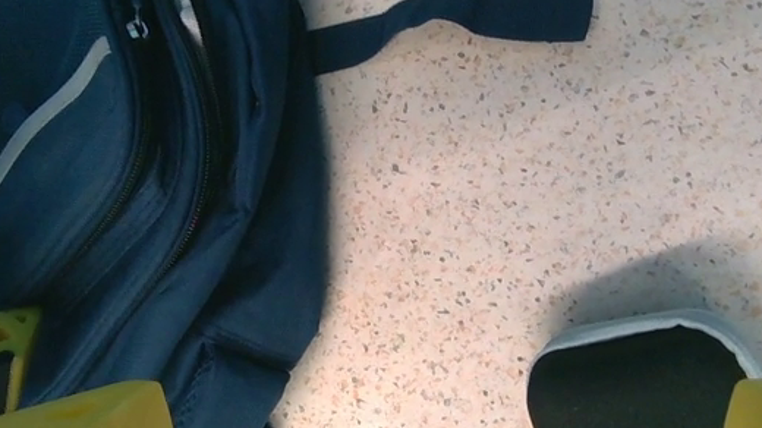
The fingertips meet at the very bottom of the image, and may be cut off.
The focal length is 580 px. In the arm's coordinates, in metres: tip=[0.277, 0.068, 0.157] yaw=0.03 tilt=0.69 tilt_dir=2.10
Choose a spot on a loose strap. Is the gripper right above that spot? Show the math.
Loose strap: pixel (450, 13)
Spot straight below the gripper: (569, 335)
Gap right in the picture ≈ -0.051 m
Gap up in the picture ≈ 0.139 m
Picture right, in the arm's axes = (cos(yaw), sin(yaw)) = (cos(0.03), sin(0.03)) = (1.000, 0.030)
Picture up, in the arm's axes = (-sin(yaw), cos(yaw)) = (-0.030, 1.000)
Move = gap right × picture right + gap up × picture up = -0.051 × (1.000, 0.030) + 0.139 × (-0.030, 1.000) = (-0.055, 0.137) m
Target = tip + move = (0.277, 0.068) + (-0.055, 0.137) = (0.222, 0.205) m
Distance to move = √((-0.055)² + 0.137²) = 0.148 m
Lined up (within 0.02 m)? 0.148 ≥ 0.02, so no
